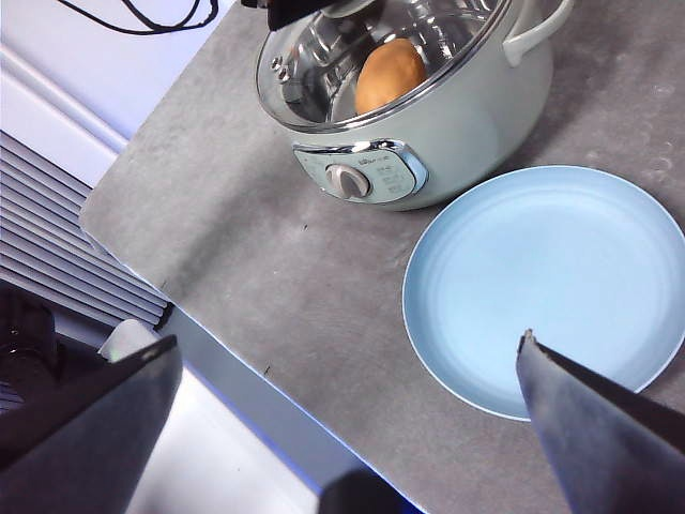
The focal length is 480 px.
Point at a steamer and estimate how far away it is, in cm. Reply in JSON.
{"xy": [450, 129], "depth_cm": 36.4}
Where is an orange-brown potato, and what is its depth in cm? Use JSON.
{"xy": [387, 73], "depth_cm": 41.3}
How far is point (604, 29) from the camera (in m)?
0.454
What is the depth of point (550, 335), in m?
0.350
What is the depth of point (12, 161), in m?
1.275
